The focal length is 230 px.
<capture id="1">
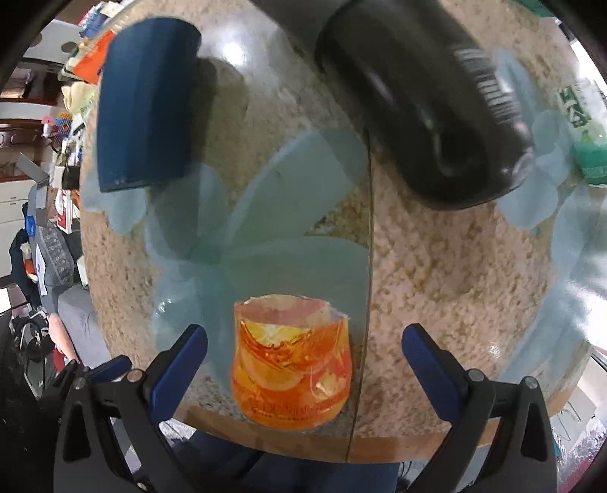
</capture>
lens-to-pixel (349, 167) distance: 120 millimeters
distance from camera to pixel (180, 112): 111 millimeters
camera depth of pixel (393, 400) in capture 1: 144 millimeters
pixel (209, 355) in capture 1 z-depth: 168 millimeters
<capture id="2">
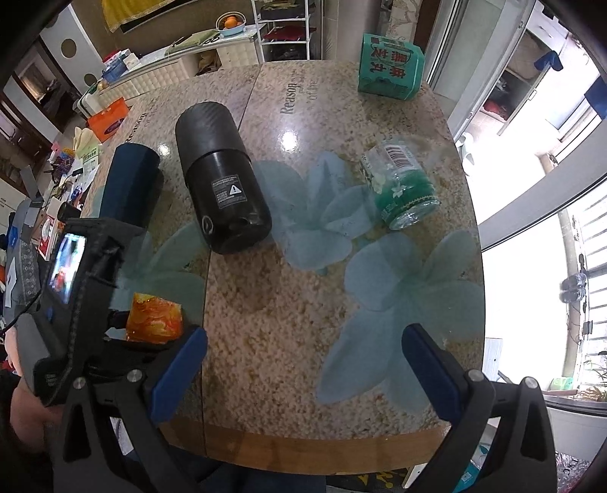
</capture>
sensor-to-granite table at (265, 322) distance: 224 millimeters
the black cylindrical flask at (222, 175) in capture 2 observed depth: 188 millimeters
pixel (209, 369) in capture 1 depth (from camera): 173 millimeters
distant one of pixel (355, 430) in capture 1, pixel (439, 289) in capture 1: pixel (355, 430) in capture 1
